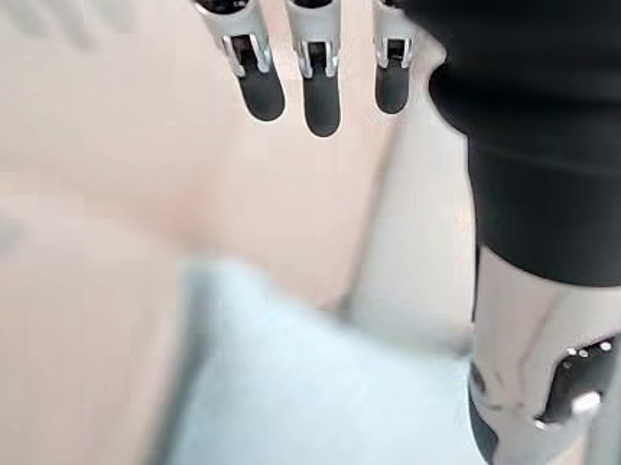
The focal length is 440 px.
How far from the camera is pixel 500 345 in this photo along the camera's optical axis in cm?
7.9

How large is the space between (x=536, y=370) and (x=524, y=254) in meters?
0.03

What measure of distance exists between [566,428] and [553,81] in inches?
2.94

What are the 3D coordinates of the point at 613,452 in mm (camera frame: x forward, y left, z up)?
(479, -351, -257)

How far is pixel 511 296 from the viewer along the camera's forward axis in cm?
7.0

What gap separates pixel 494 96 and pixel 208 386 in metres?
0.31

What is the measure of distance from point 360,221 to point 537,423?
0.45m

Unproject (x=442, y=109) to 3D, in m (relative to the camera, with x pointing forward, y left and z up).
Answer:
(0.060, -0.019, 0.018)

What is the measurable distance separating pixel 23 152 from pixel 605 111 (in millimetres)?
208

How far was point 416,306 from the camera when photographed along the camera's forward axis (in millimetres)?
509

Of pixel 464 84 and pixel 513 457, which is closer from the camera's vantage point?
pixel 464 84

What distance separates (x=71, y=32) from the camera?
0.20 metres

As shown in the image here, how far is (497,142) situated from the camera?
0.06 metres

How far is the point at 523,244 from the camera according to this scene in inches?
2.43

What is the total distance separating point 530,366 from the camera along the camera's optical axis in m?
0.08

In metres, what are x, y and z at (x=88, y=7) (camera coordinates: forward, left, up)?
(0.201, 0.096, 0.099)

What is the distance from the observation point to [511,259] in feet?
0.21

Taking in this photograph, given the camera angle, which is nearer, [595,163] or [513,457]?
[595,163]

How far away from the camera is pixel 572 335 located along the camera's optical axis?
0.07 metres
